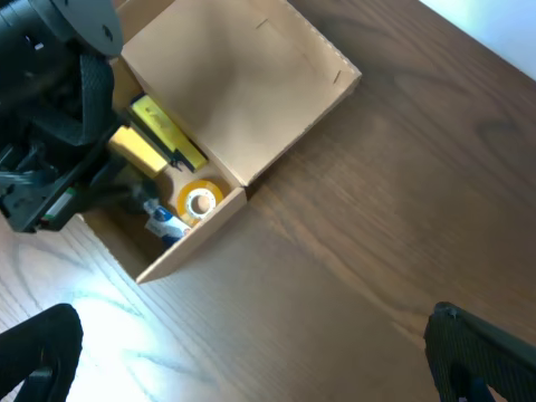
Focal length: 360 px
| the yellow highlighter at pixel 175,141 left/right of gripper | Left |
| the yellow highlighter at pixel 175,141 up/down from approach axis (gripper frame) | Down: 4.0 cm |
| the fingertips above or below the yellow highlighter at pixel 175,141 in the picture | Below |
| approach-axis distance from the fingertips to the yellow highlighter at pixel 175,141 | 33.1 cm |
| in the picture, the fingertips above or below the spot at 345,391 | Above |
